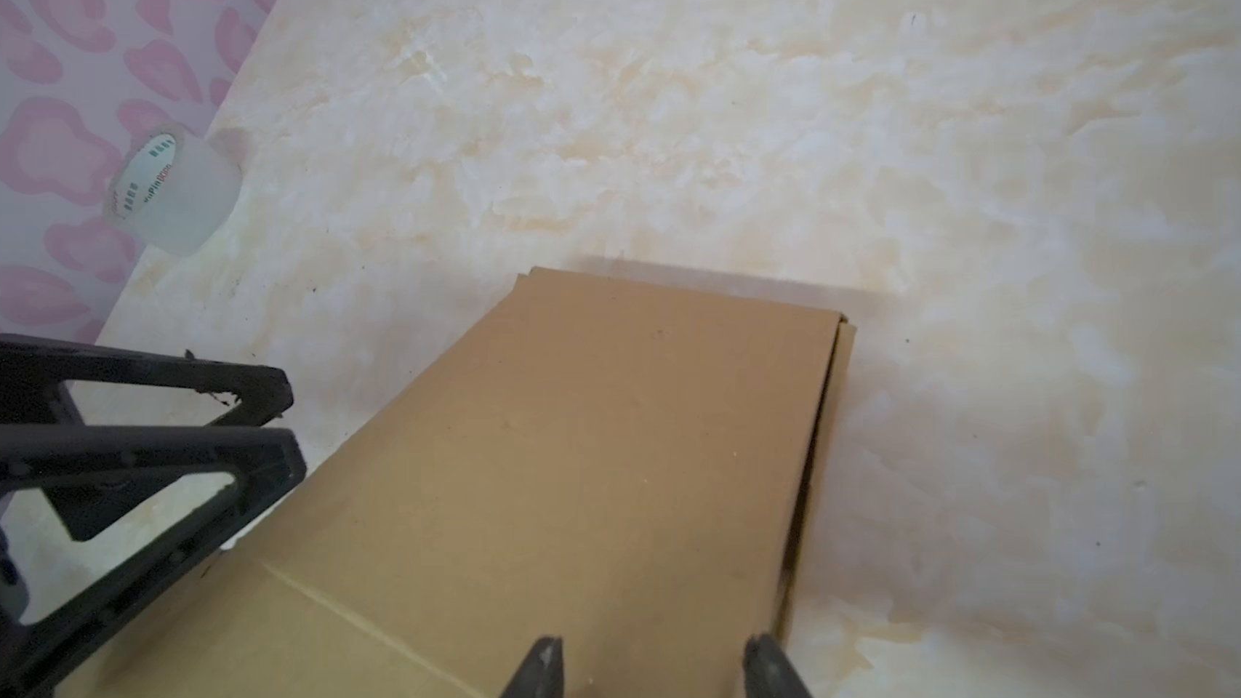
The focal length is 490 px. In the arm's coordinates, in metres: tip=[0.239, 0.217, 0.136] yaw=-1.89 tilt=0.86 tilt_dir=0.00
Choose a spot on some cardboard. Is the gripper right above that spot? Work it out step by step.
Cardboard: pixel (573, 490)
Going straight down, the gripper lands at: (681, 645)
Offset right in the image ≈ -0.037 m
Offset up in the image ≈ 0.037 m
Image right, in the arm's axes = (cos(yaw), sin(yaw)) = (cos(-1.89), sin(-1.89)) = (-0.314, -0.949)
Image up, in the arm's axes = (-sin(yaw), cos(yaw)) = (0.949, -0.314)
Move = offset right · image right + offset up · image up = -0.037 · (-0.314, -0.949) + 0.037 · (0.949, -0.314) = (0.047, 0.023) m
Target = tip + move = (0.239, 0.217) + (0.047, 0.023) = (0.286, 0.240) m
Distance to move = √(0.047² + 0.023²) = 0.052 m
Lined up (within 0.02 m)? 0.052 ≥ 0.02, so no
